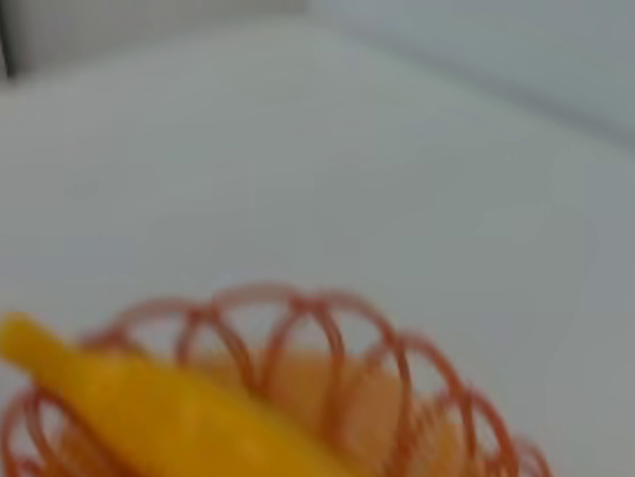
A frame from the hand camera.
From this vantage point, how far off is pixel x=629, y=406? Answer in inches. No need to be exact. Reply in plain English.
Seen from the camera, pixel x=629, y=406 lies at a depth of 18 in.
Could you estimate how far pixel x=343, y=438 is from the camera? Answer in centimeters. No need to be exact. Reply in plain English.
In this image, the depth of pixel x=343, y=438 is roughly 39 cm.
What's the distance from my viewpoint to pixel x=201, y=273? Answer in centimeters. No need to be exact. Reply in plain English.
The range from the camera to pixel x=201, y=273 is 55 cm.
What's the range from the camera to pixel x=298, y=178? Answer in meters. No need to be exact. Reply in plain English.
In camera coordinates, pixel x=298, y=178 has a depth of 0.62 m.
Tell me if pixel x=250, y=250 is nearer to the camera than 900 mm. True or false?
True.
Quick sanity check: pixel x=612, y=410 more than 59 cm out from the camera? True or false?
False.
